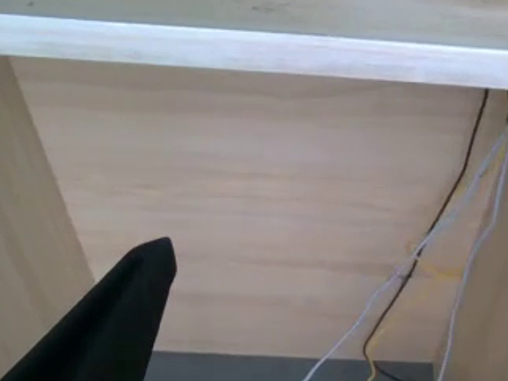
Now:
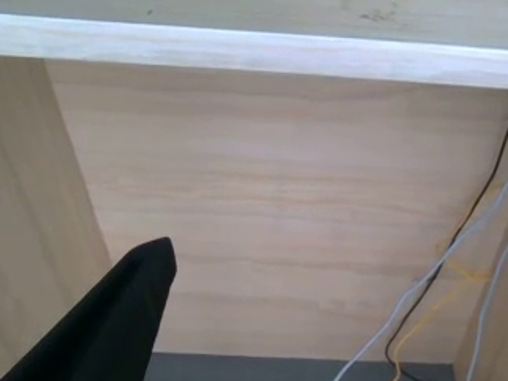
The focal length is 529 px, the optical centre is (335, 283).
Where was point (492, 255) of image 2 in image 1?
[466, 253]
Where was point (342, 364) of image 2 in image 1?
[314, 362]
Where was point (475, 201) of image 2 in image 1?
[446, 199]
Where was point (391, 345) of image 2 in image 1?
[368, 343]
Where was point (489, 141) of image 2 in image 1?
[457, 139]
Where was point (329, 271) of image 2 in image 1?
[304, 269]
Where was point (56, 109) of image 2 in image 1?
[23, 106]
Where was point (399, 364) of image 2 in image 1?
[375, 362]
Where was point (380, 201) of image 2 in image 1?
[351, 199]
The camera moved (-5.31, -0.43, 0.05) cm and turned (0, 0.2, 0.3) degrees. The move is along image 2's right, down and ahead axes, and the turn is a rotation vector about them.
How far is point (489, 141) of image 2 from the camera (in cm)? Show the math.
Same point in image 1: (457, 139)
Lens distortion: small
Corrected for the turn = (457, 139) rotated by (0, -0.2, -0.3) degrees = (454, 138)
Shift in x = 454 - 489 = -35 px
Pixels from centre = 454 - 335 = 119 px
Depth = (focal length * move right - pixels from centre * move ahead) / shift = (529 * (-5.31) - 119 * 0.05) / (-35) = (-2808.99 - 5.95) / (-35) = -2814.94 / (-35) = 80.4 cm
